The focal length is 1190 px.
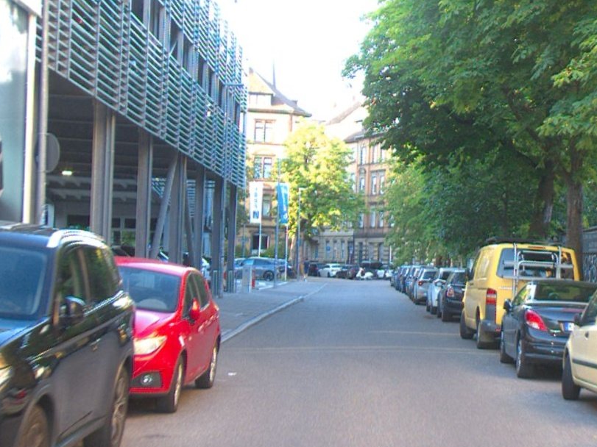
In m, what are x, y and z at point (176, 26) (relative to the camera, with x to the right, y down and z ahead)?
(-3.70, -5.75, 37.04)

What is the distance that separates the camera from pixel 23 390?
20.8 feet

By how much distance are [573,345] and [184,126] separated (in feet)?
78.3

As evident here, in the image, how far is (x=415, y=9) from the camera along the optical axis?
26.0 metres

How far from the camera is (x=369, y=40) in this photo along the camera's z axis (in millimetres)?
37101

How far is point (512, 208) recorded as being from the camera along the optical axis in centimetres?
5004

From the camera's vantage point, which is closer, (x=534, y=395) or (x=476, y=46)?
(x=534, y=395)

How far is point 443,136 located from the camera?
4310 centimetres

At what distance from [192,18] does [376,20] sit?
18.7 ft

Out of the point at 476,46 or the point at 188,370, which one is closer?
the point at 188,370

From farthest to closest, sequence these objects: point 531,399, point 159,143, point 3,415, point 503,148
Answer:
point 503,148
point 159,143
point 531,399
point 3,415

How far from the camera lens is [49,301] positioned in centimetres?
745

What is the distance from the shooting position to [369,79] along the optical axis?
3863cm

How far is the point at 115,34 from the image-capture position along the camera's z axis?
2607 cm

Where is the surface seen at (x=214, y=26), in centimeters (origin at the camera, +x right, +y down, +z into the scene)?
(-285, -649, 4176)

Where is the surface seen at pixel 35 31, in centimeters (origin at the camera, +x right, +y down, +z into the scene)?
(-396, -276, 1863)

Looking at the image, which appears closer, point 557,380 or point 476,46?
point 557,380

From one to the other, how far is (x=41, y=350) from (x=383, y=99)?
30.9 metres

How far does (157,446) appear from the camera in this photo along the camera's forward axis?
32.0 ft

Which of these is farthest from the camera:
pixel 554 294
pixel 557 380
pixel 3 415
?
pixel 554 294

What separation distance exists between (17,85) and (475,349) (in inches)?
354

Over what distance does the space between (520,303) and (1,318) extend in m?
12.7

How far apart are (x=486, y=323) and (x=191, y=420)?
1150 centimetres
